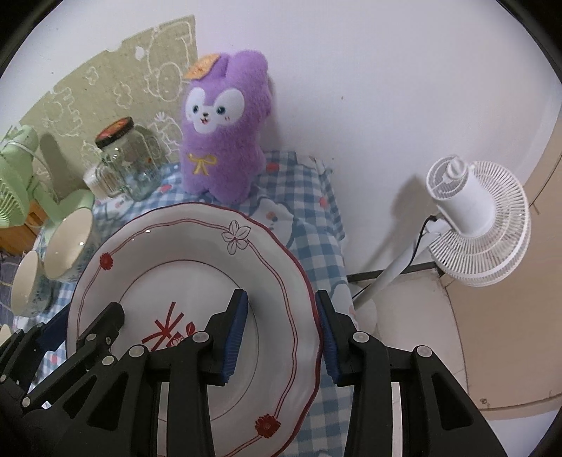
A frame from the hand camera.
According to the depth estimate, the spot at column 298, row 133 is 36 centimeters from the camera.
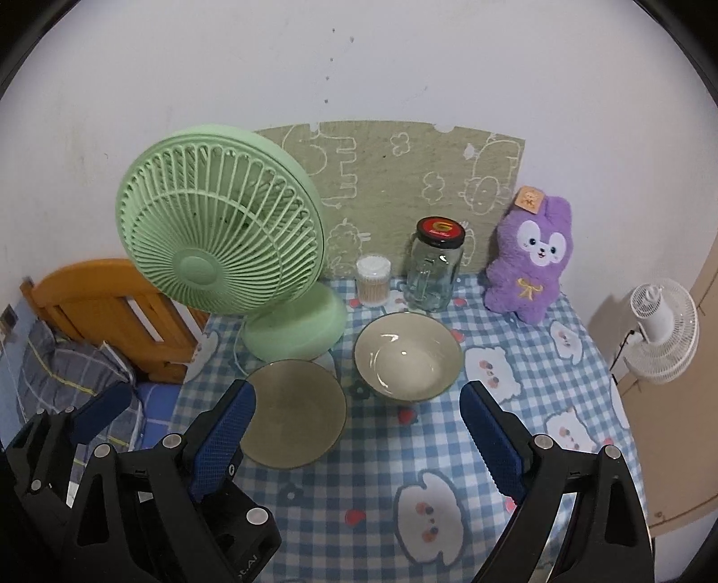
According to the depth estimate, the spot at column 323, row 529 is 23 centimeters from the camera.
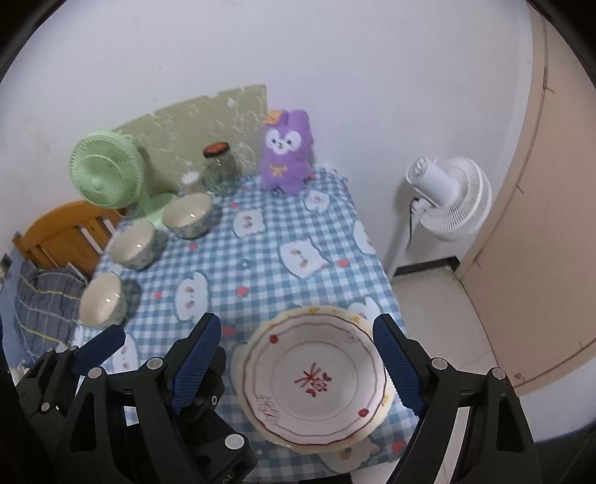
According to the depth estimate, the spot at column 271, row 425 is 21 centimeters from the camera.
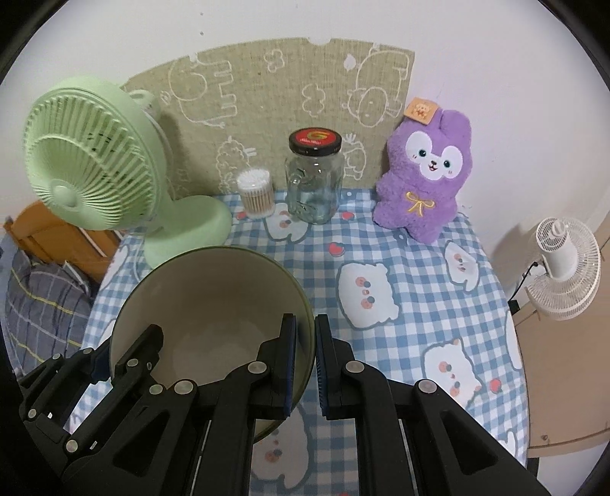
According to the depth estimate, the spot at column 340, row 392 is 7 centimeters from the camera.
